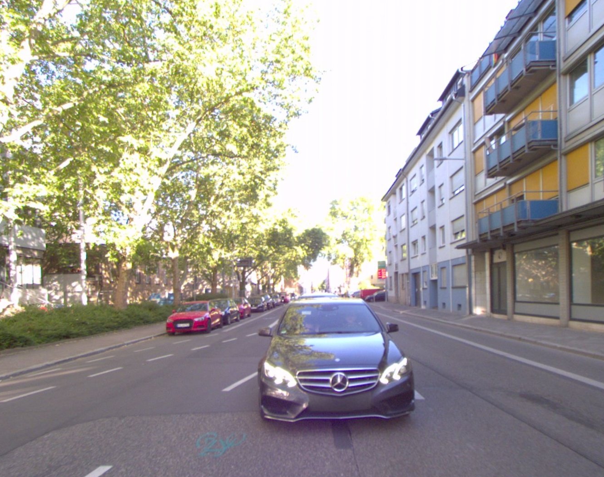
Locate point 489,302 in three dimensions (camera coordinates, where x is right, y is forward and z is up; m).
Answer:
(9.36, 20.05, -3.28)

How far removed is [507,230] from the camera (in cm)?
1568

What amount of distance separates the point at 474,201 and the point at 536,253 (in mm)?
6031

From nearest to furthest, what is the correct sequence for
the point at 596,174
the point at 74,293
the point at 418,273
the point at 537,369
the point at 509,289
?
the point at 537,369
the point at 596,174
the point at 509,289
the point at 418,273
the point at 74,293

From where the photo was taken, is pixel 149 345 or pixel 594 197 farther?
pixel 149 345

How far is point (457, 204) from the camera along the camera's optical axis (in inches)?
985

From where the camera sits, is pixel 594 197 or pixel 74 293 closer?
pixel 594 197

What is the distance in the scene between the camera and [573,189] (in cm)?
1400

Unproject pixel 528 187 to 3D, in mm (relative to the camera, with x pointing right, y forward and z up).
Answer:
(9211, 16994, 1940)

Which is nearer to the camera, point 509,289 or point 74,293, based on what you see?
point 509,289

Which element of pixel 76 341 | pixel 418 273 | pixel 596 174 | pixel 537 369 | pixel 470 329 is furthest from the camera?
pixel 418 273

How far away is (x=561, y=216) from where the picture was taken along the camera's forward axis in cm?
1286

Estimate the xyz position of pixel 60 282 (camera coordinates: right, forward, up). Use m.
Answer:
(-24.54, 42.52, -4.69)

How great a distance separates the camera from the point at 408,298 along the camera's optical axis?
39.2m

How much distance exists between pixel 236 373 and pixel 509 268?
47.1ft

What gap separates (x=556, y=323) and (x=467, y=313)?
25.1ft

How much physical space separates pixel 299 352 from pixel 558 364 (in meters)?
7.10

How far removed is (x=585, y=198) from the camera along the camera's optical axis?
1338cm

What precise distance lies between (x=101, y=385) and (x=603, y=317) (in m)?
13.8

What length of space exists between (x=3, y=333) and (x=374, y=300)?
43988 mm

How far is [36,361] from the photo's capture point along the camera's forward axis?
36.3ft

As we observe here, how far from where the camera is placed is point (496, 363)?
899cm

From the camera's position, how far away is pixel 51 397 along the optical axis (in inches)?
280
